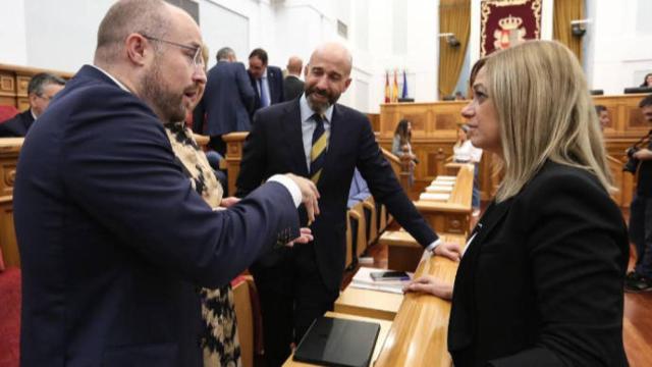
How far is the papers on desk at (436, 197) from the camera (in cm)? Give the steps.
Edge pixels: (419, 196), (449, 197)
Actual size ≈ 19.8 cm
Apparent size = sqrt((449 - 419)^2 + (197 - 196)^2) = 30 px
Focal length ≈ 470 px
Distance from the camera = focal length * actual size / apparent size = 470 * 19.8 / 30 = 310.2 cm
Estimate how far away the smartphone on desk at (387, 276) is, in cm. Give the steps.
Edge pixels: (369, 275), (409, 276)
Actual size ≈ 15.0 cm
Apparent size = sqrt((409 - 369)^2 + (276 - 275)^2) = 40 px
Distance from the camera = focal length * actual size / apparent size = 470 * 15.0 / 40 = 176.2 cm
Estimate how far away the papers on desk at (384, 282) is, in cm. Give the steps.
Edge pixels: (353, 276), (408, 283)
Actual size ≈ 19.8 cm
Apparent size = sqrt((408 - 353)^2 + (283 - 276)^2) = 55 px
Distance from the camera = focal length * actual size / apparent size = 470 * 19.8 / 55 = 169.2 cm
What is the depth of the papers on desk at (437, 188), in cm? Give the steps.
Edge pixels: (425, 188), (452, 189)
Actual size ≈ 21.2 cm
Apparent size = sqrt((452 - 425)^2 + (189 - 188)^2) = 27 px
Distance from the camera = focal length * actual size / apparent size = 470 * 21.2 / 27 = 369.0 cm
